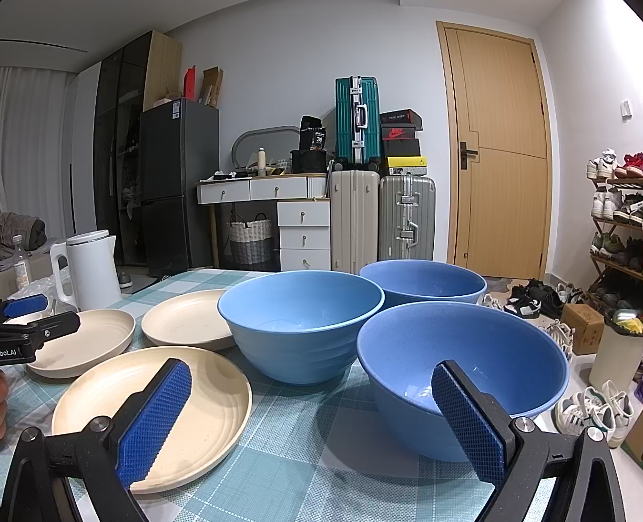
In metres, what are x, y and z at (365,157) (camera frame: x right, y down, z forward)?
(0.311, -0.734, 1.964)

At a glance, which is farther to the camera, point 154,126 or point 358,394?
point 154,126

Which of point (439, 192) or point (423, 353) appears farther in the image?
point (439, 192)

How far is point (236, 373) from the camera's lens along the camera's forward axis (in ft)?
0.918

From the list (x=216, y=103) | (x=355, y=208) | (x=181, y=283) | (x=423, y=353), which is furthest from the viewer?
(x=216, y=103)

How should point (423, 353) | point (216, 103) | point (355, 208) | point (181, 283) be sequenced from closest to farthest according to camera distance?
1. point (423, 353)
2. point (181, 283)
3. point (355, 208)
4. point (216, 103)

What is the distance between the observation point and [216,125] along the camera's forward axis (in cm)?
249.8

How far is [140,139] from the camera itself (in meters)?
2.177

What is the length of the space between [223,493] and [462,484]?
0.191 meters

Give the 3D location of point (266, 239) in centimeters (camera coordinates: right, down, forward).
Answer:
(-43.8, -17.5, 230.1)

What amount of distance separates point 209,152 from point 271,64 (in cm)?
104.2

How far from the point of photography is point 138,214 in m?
2.477

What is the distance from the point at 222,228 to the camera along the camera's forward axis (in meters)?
2.508

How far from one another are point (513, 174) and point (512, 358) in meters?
2.609

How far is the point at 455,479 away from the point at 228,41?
3.439 meters

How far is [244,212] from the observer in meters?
2.453

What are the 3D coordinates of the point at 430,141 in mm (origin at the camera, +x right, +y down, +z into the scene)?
(937, -1033, 2243)

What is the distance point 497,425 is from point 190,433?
9.98 inches

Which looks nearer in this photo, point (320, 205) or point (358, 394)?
point (358, 394)

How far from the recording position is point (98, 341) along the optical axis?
1.230ft

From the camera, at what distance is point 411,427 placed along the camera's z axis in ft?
0.531

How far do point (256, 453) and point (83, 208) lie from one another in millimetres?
3767

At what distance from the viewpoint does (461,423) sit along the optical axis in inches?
3.11
